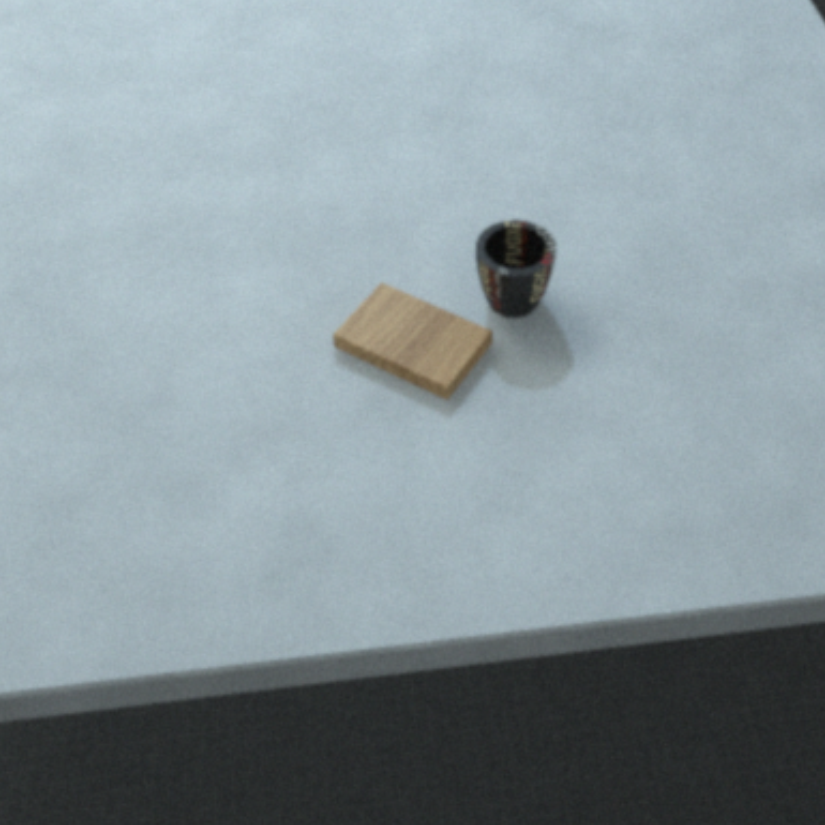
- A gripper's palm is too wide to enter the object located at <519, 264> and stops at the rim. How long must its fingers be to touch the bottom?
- 0.039 m
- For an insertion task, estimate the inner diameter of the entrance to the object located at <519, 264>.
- 0.037 m
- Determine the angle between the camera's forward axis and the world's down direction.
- 38 deg
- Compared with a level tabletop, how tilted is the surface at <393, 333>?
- 0 deg
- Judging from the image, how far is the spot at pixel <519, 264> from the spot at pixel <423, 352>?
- 0.088 m
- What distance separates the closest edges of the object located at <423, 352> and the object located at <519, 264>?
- 0.018 m
